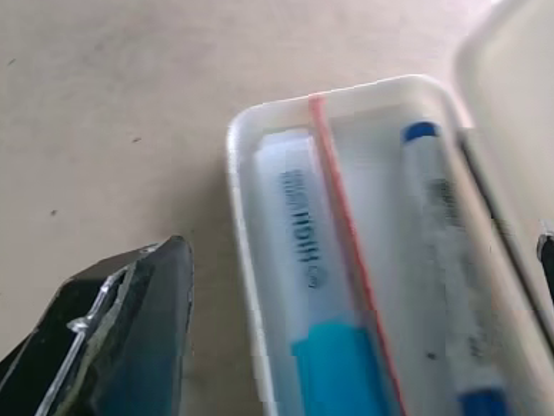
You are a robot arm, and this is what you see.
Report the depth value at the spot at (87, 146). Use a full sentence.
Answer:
The depth at the spot at (87, 146) is 23.4 centimetres.
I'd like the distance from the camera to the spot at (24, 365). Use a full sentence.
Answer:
Relative to the camera, the spot at (24, 365) sits at a depth of 6.4 centimetres.
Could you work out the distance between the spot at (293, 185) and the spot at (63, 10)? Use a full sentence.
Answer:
The distance of the spot at (293, 185) from the spot at (63, 10) is about 16.3 centimetres.
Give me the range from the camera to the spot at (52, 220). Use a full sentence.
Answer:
From where the picture was taken, the spot at (52, 220) is about 21.7 centimetres away.
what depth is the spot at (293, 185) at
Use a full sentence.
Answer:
From the viewpoint of this photo, the spot at (293, 185) is 20.0 centimetres away.
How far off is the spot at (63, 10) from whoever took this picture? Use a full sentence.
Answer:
The spot at (63, 10) sits 27.9 centimetres from the camera.
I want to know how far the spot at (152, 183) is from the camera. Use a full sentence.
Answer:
The estimated depth of the spot at (152, 183) from the camera is 22.1 centimetres.
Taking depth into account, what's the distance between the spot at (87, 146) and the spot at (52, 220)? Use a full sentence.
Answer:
The straight-line distance between the spot at (87, 146) and the spot at (52, 220) is 3.5 centimetres.
